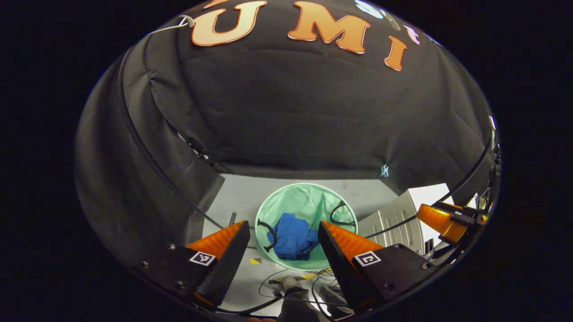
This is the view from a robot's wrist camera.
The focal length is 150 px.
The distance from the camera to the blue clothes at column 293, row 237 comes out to 24.5 inches.
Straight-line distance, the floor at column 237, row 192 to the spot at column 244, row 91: 29.2 inches.
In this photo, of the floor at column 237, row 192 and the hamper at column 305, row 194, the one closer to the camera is the hamper.
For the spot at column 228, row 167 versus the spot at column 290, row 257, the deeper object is the spot at column 228, row 167.
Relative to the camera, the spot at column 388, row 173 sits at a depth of 42.5 inches.
